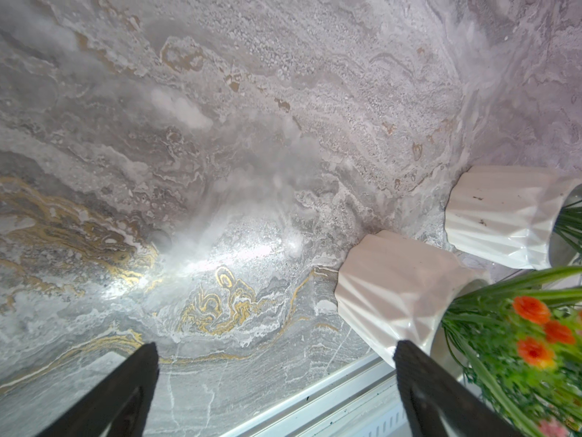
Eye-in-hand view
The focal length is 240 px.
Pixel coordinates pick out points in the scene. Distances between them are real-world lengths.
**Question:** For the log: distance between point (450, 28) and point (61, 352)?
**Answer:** The distance is about 35.4 centimetres.

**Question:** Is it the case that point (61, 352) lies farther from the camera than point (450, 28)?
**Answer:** no

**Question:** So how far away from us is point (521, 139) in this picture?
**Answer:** Approximately 30.8 centimetres.

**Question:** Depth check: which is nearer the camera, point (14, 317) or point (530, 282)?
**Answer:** Point (14, 317), it seems.

